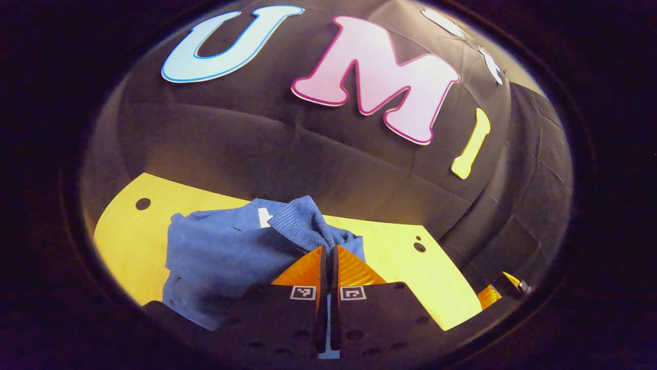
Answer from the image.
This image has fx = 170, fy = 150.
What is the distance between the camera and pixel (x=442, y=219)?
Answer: About 60.1 centimetres.
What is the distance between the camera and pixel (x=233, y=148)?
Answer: About 30.7 centimetres.
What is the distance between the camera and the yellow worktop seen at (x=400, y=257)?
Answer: About 41.7 centimetres.
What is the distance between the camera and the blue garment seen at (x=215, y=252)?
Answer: About 22.2 centimetres.
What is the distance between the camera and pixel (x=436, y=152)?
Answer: About 38.1 centimetres.
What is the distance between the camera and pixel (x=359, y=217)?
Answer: About 51.1 centimetres.
